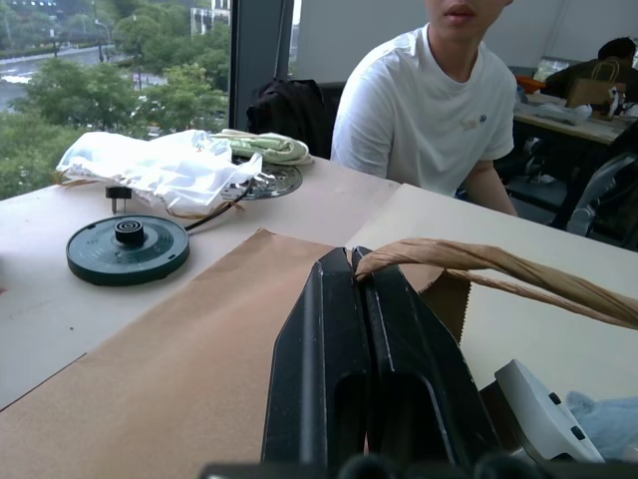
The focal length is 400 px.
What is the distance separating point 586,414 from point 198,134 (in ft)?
1.757

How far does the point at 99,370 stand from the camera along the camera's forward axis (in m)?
0.273

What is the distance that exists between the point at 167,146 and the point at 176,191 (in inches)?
4.00

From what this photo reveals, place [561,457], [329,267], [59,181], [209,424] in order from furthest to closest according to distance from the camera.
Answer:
[59,181], [209,424], [561,457], [329,267]

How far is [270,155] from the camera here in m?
0.622

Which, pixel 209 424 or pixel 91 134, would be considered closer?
pixel 209 424

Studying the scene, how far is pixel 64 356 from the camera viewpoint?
0.278m

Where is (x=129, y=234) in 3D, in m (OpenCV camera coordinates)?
(-0.180, -0.009, 0.374)

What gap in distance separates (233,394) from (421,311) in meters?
0.224

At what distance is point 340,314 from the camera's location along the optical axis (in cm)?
6.6

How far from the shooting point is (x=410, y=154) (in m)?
0.843

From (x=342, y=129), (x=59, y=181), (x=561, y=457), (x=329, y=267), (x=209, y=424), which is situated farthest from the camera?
(x=342, y=129)

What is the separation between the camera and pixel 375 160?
821mm

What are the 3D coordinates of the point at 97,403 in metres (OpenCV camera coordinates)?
(-0.142, 0.104, 0.252)

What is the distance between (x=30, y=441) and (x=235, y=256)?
0.743 ft

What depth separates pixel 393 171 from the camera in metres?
0.859

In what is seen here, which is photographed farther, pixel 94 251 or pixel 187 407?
pixel 94 251

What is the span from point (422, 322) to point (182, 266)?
358 millimetres

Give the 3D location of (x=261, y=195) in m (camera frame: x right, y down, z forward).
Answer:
(-0.078, -0.067, 0.551)

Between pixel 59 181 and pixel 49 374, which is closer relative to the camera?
pixel 49 374

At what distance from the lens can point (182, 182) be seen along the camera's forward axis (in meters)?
0.480

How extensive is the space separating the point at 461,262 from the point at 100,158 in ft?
1.791

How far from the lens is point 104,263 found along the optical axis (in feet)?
1.154
